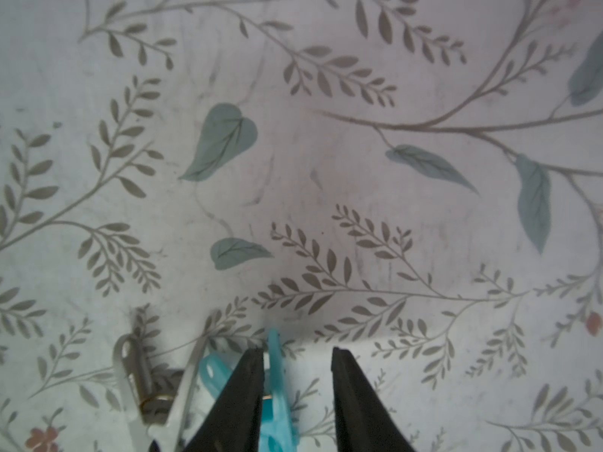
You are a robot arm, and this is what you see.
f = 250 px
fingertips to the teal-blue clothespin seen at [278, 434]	0.025 metres
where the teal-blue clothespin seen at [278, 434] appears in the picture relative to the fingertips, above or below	below
